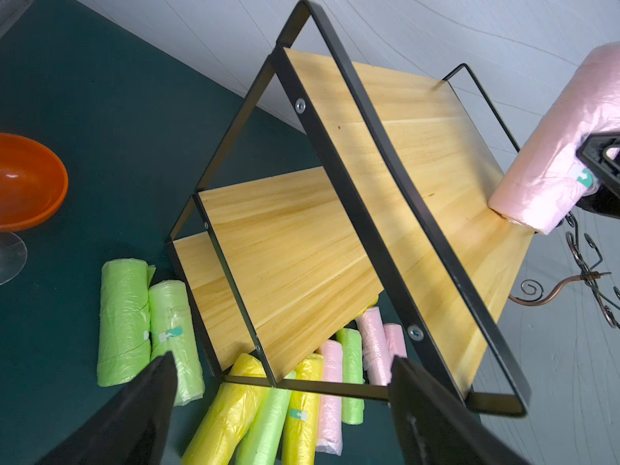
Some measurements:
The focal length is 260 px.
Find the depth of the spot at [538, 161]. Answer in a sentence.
The depth is 236 mm.
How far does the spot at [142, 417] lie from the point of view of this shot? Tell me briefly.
Roughly 69 mm from the viewpoint.
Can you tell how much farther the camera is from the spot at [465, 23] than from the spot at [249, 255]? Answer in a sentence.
My estimate is 226 mm.
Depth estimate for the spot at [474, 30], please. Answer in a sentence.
That's 515 mm.
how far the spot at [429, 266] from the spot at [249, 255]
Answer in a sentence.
The distance is about 181 mm.
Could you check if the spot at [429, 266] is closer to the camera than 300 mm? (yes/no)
Yes
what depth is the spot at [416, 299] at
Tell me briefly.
About 136 mm.
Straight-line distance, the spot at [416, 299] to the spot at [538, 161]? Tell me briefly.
Close to 190 mm.
